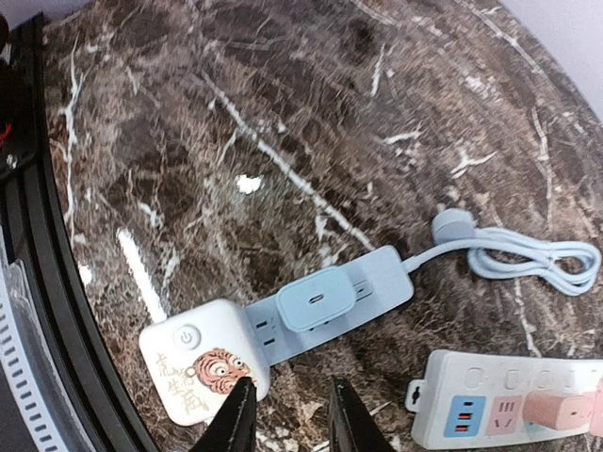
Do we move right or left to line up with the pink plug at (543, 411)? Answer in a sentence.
Compared with the jaws, the pink plug at (543, 411) is off to the right.

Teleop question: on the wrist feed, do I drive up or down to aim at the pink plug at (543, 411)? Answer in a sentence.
In image space, the end effector points at the pink plug at (543, 411) after moving down.

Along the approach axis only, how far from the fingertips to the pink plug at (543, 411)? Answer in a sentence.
The fingertips would draw even with the pink plug at (543, 411) after a forward move of 3.1 cm.

